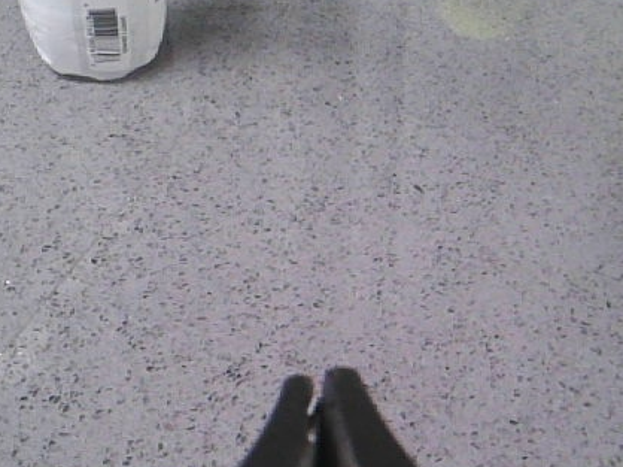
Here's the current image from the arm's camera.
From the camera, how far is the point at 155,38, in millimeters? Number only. 399
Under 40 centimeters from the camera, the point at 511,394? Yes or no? yes
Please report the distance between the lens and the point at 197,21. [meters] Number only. 0.449
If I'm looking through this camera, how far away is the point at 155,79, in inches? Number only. 15.9
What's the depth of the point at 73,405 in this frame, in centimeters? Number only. 26.5
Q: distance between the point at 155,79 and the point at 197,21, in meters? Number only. 0.065
